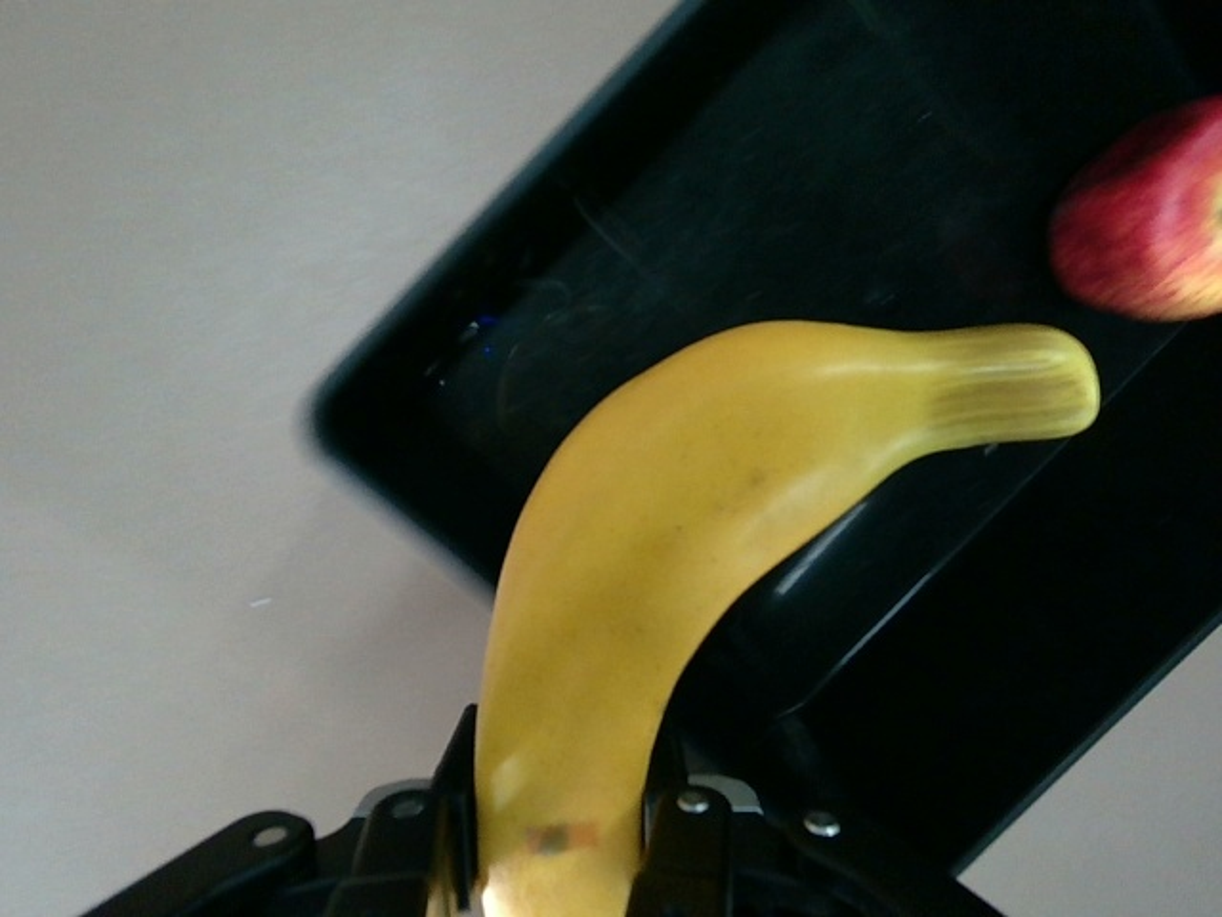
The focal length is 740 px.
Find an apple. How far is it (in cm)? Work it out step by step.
Location: (1135, 234)
Opposite edges: (1136, 128), (1136, 318)
Apparent size = 318 − 128 = 190 px
Physical size ≈ 6.7 cm
Distance from the camera = focal length × physical size ÷ apparent size = 740 × 6.7 ÷ 190 = 26.1 cm
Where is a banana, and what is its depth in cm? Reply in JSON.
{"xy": [715, 463], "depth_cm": 11.6}
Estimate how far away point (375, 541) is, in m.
0.281
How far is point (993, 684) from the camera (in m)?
0.271
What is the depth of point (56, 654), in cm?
27.0
